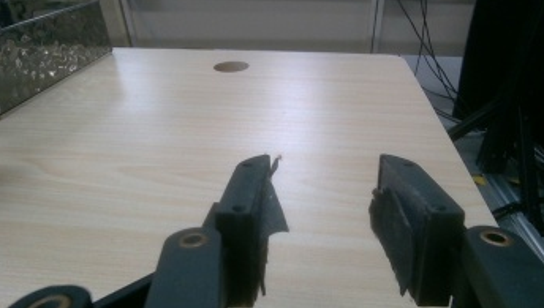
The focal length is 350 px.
The surface at (331, 95): more than 6.9 inches from the lens or not? (yes/no)
Yes
The surface at (102, 163): more than 6 inches from the lens or not? (yes/no)
Yes
The surface at (127, 19): more than 40 inches from the lens or not? (yes/no)
Yes
